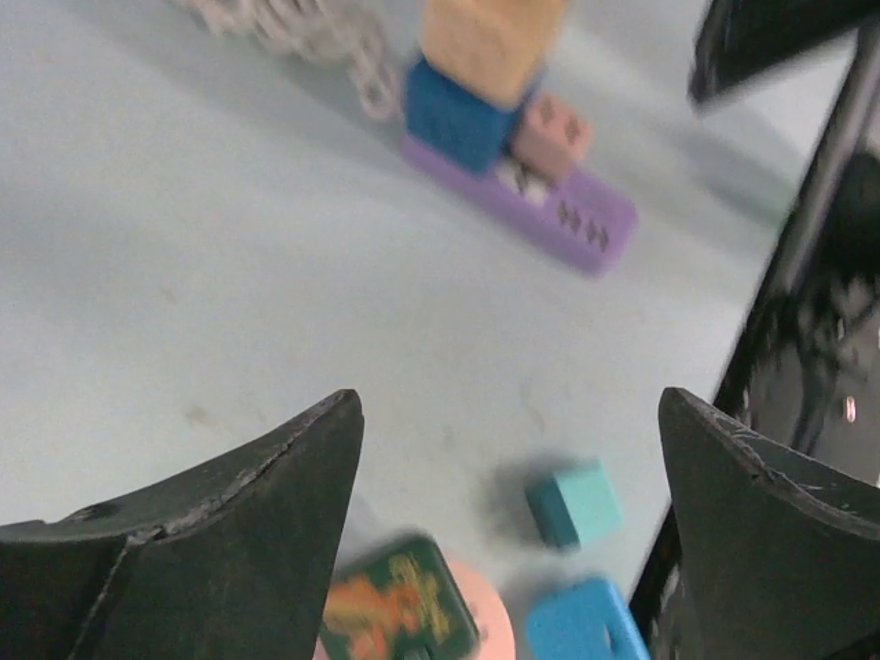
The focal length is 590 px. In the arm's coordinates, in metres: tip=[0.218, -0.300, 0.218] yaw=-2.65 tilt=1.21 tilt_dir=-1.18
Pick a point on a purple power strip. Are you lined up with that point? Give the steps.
Purple power strip: at (578, 216)
Where the gripper would land if it went straight down: (421, 470)
Gap right in the picture ≈ 0.089 m
Gap up in the picture ≈ 0.160 m
Picture right, in the arm's axes = (cos(yaw), sin(yaw)) = (cos(-2.65), sin(-2.65)) = (-0.882, -0.472)
Picture up, in the arm's axes = (-sin(yaw), cos(yaw)) = (0.472, -0.882)
Move = gap right × picture right + gap up × picture up = 0.089 × (-0.882, -0.472) + 0.160 × (0.472, -0.882) = (-0.003, -0.183) m
New position = tip + move = (0.218, -0.300) + (-0.003, -0.183) = (0.215, -0.483) m
Length of the move = √((-0.003)² + (-0.183)²) = 0.183 m
Lined up (within 0.02 m)? 0.183 ≥ 0.02, so no
